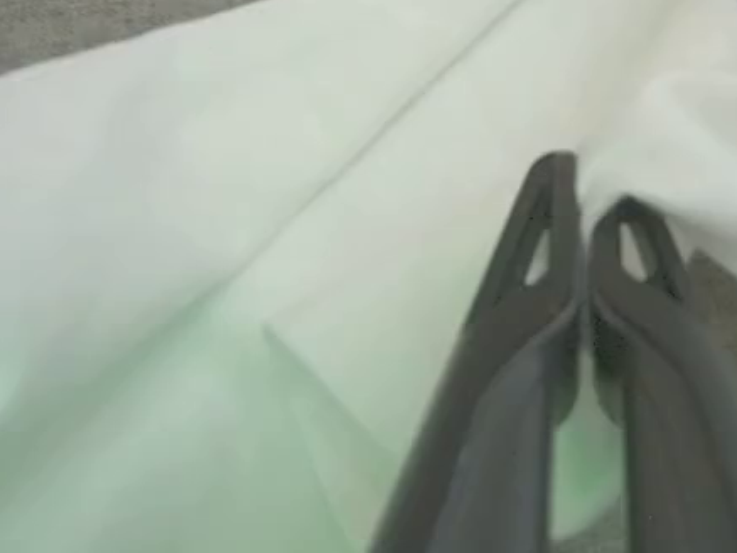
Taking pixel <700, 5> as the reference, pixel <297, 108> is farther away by two centimetres.
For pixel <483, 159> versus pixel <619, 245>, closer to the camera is pixel <619, 245>.
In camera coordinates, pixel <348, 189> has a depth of thirteen centimetres.
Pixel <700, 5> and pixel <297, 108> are six centimetres apart.
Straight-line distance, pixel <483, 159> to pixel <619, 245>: five centimetres.
